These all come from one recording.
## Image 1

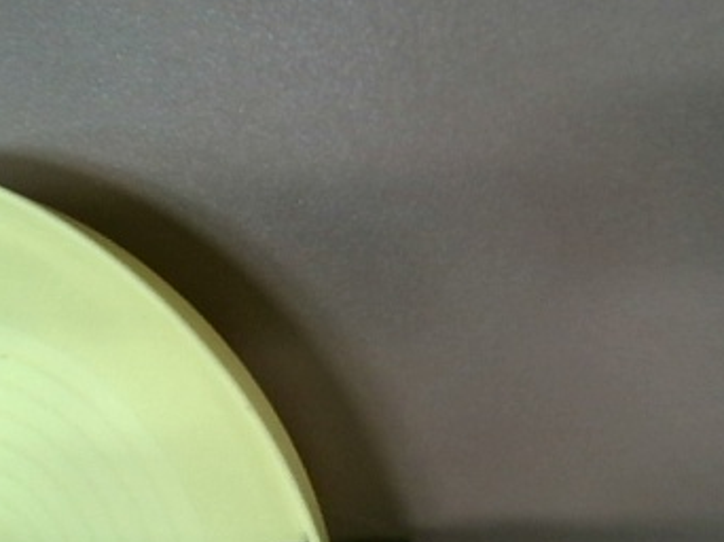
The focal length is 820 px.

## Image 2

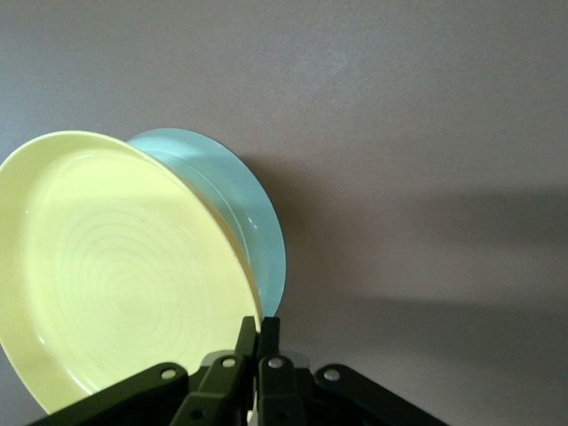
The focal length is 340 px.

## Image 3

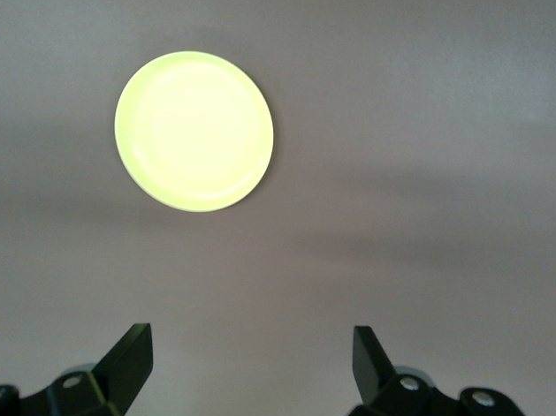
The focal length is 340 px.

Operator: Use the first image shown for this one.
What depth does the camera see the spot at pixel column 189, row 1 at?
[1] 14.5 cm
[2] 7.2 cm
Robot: [1]
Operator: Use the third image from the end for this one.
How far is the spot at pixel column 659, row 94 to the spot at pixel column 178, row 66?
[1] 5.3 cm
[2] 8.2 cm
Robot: [2]
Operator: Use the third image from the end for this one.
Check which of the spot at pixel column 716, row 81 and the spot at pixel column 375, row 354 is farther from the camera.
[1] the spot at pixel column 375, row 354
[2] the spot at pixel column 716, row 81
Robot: [1]
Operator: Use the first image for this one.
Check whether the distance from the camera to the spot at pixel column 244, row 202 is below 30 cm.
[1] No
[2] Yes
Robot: [2]
